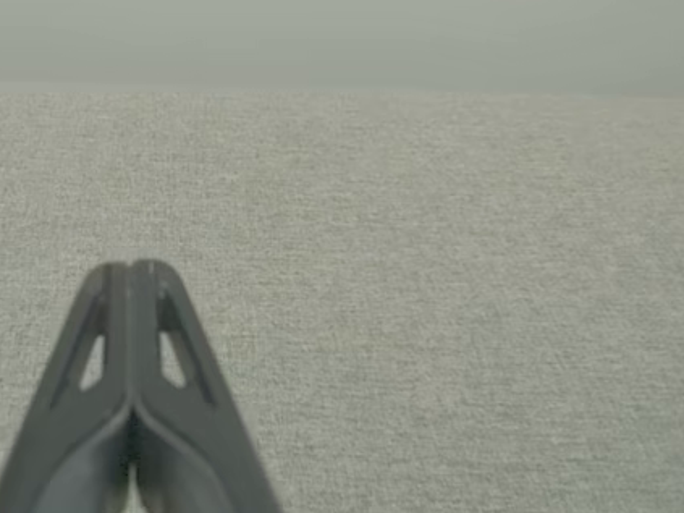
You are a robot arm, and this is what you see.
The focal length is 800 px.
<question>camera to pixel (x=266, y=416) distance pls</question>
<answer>It's about 26 centimeters away.</answer>
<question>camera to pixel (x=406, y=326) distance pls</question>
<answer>It's about 30 centimeters away.</answer>
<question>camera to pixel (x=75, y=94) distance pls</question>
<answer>It's about 43 centimeters away.</answer>
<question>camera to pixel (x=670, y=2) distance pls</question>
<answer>It's about 72 centimeters away.</answer>
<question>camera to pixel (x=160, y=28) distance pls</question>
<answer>It's about 66 centimeters away.</answer>
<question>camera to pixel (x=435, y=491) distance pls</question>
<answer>It's about 25 centimeters away.</answer>
